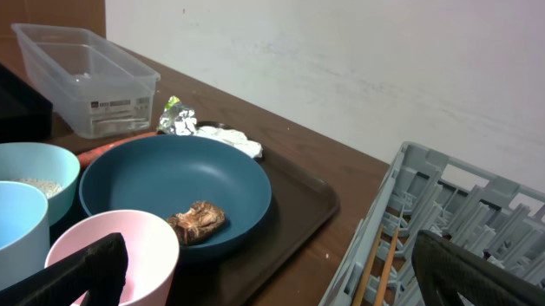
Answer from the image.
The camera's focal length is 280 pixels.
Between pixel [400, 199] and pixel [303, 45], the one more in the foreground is pixel [400, 199].
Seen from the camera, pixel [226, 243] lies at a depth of 25.6 cm.
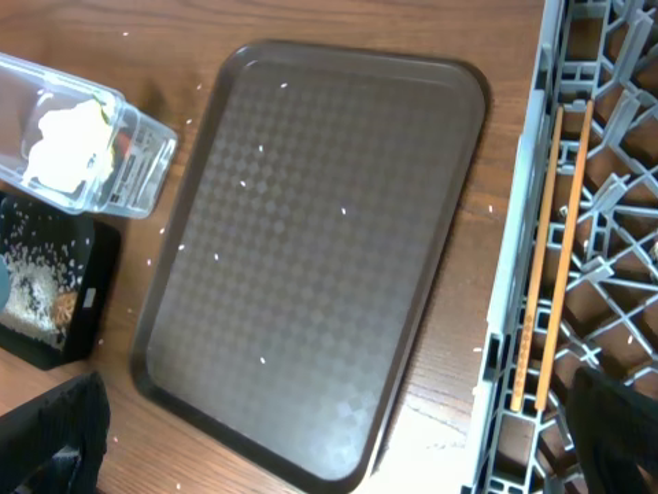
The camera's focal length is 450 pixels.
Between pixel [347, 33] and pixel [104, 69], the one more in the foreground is pixel [347, 33].
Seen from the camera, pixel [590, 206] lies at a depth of 33.2 cm.
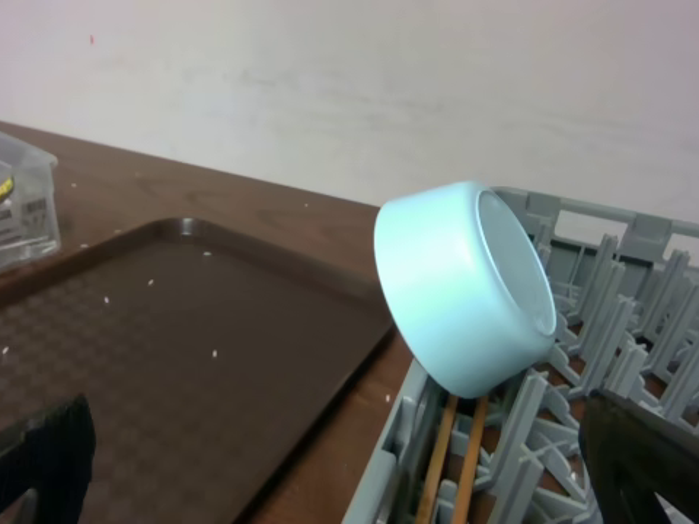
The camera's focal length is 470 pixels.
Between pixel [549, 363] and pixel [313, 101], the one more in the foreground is pixel [549, 363].
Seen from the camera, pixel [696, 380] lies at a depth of 31.2 cm.
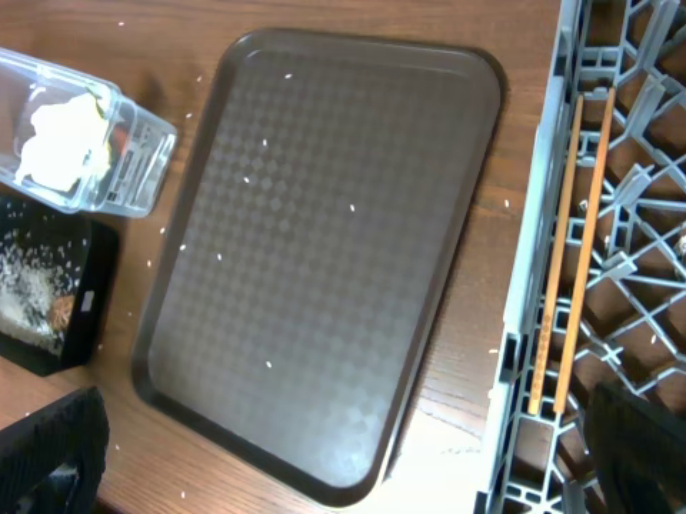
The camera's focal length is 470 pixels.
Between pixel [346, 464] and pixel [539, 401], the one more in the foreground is pixel [539, 401].
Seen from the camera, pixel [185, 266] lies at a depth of 49.9 cm.
